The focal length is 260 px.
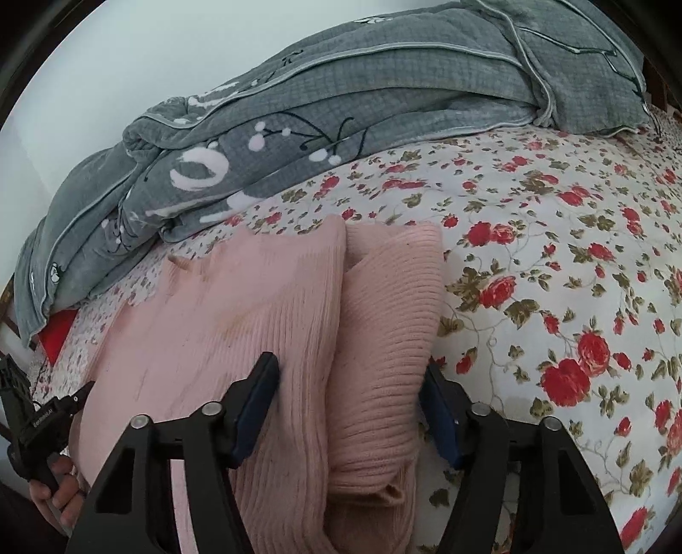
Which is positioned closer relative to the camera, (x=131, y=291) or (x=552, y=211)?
(x=552, y=211)

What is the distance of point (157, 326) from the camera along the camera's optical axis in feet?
0.665

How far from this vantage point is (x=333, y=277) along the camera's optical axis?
0.430ft

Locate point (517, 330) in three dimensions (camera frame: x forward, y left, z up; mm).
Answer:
(101, -78, -18)

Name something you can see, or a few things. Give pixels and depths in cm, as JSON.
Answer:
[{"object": "heaped grey blanket", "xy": [341, 98], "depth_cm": 23.7}, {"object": "floral bed", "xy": [554, 255], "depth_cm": 11.6}]

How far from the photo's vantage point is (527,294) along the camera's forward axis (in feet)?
0.359

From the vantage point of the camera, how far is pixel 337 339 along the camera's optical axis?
0.115 meters

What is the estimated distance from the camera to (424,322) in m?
0.103

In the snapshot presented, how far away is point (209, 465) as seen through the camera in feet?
0.164

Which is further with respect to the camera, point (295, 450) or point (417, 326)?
point (417, 326)

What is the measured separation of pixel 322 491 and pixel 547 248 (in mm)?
166

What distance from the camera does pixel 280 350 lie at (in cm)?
11.3

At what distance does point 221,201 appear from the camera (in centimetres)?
31.9

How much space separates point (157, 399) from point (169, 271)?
0.168 meters

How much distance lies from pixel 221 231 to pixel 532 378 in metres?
0.351

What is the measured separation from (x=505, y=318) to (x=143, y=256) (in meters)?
0.595

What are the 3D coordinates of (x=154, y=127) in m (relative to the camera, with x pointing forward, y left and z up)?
(0.272, 0.306, 0.260)

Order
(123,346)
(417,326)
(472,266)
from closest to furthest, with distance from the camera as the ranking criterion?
(417,326), (472,266), (123,346)
